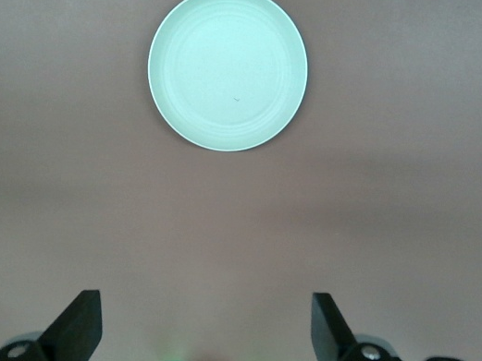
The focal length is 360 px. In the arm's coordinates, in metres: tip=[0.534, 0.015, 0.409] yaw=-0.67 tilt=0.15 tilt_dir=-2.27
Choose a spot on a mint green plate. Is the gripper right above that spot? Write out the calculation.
Mint green plate: at (228, 68)
Where the gripper would land: (224, 141)
Gap right in the image ≈ 0.008 m
Gap up in the image ≈ 0.107 m
Image right, in the arm's axes = (cos(yaw), sin(yaw)) = (cos(-0.67), sin(-0.67)) = (0.784, -0.621)
Image up, in the arm's axes = (-sin(yaw), cos(yaw)) = (0.621, 0.784)
Move = gap right × image right + gap up × image up = 0.008 × (0.784, -0.621) + 0.107 × (0.621, 0.784) = (0.073, 0.079) m
Goal = tip + move = (0.534, 0.015) + (0.073, 0.079) = (0.607, 0.094) m
Length of the move = √(0.073² + 0.079²) = 0.108 m
Lined up (within 0.02 m)? 0.108 ≥ 0.02, so no
